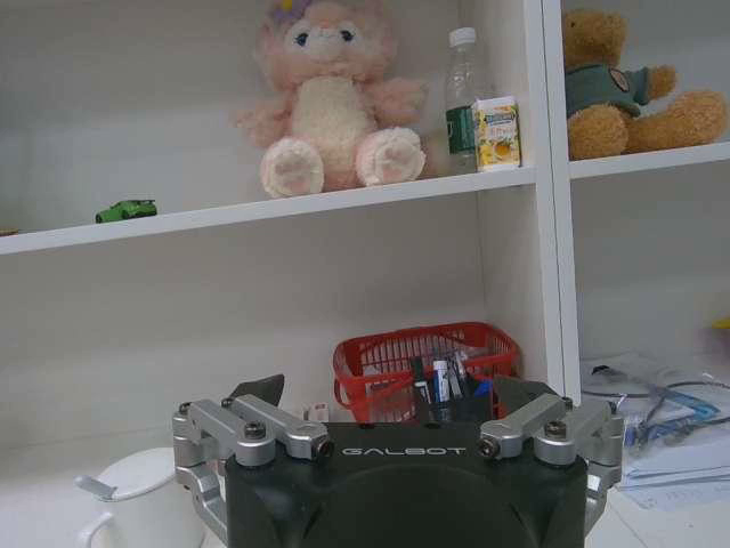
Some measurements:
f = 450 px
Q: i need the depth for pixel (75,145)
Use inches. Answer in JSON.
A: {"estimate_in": 26.9}
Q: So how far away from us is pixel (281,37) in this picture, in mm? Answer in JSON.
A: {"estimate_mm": 580}
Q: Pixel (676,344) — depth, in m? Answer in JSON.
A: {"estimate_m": 0.771}
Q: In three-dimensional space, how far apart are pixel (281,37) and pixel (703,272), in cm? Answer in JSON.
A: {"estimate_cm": 76.2}
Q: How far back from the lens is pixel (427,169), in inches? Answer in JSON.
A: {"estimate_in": 26.1}
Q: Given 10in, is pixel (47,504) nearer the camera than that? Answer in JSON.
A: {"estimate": false}
